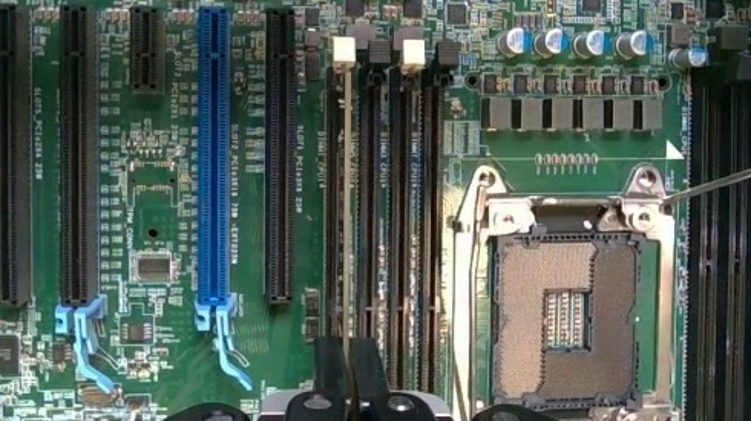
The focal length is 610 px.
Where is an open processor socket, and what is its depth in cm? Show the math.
Pixel: (567, 306)
Edges: (452, 305), (672, 303)
Size in pixels = √((672 - 452)² + (305 - 303)²) = 220 px
Real size ≈ 7.8 cm
Distance from the camera = focal length · real size / size in pixels = 610 · 7.8 / 220 = 21.6 cm
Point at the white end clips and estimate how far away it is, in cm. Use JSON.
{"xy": [344, 48], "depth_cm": 17.6}
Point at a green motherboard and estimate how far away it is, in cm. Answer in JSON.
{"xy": [164, 215], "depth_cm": 19.2}
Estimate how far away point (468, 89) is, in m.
0.20
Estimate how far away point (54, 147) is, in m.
0.19
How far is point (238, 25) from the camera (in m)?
0.19
